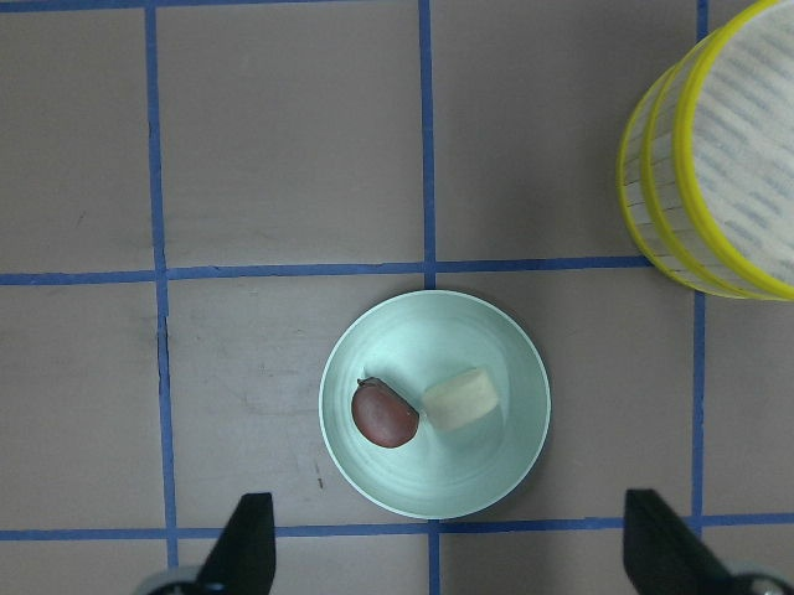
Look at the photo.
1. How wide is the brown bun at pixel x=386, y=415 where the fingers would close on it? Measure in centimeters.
6.1 cm.
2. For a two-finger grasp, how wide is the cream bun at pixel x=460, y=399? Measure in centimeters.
4.1 cm.
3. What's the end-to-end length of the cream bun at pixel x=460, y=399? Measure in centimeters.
6.1 cm.
